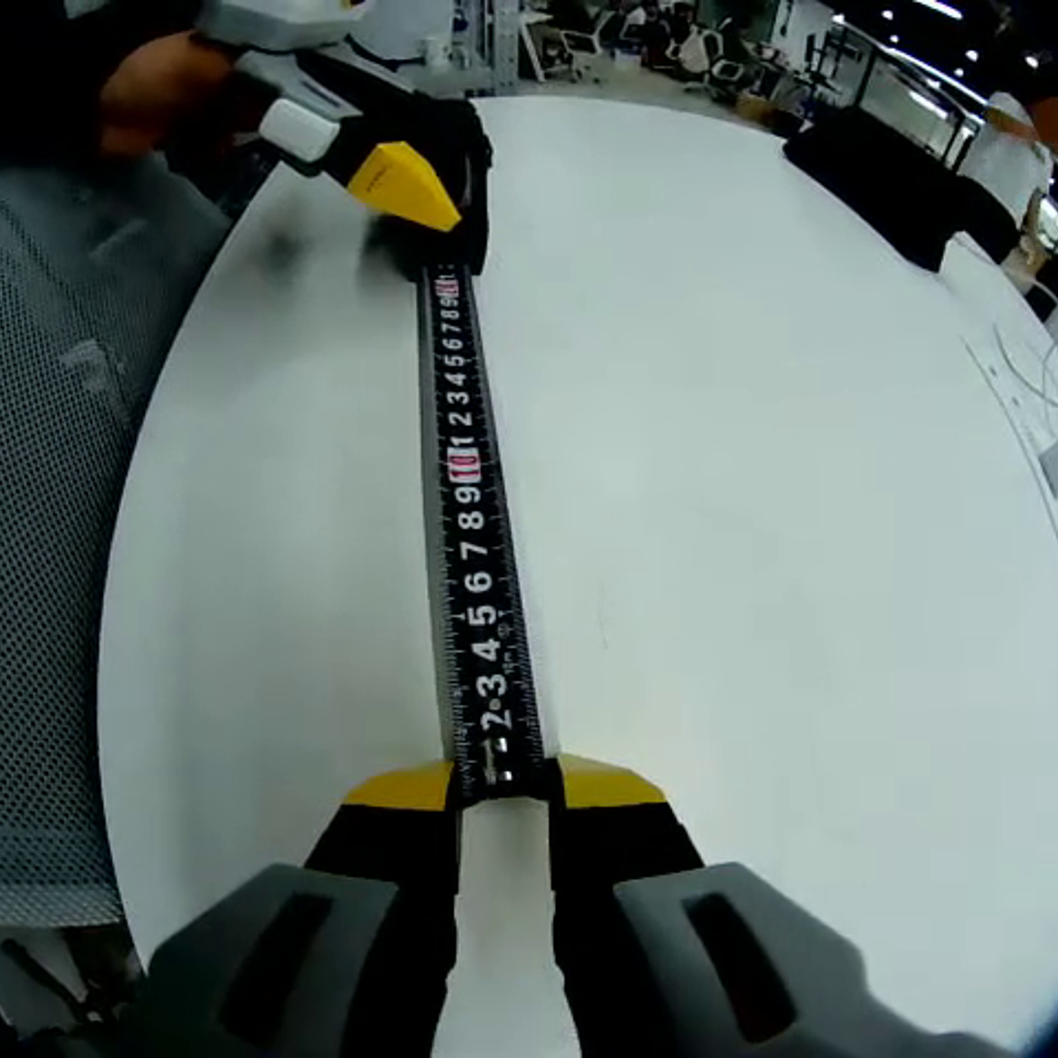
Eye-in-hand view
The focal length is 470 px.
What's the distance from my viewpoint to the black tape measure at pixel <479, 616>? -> 5.2 inches
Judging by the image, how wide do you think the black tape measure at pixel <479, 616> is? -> 1.0 inches
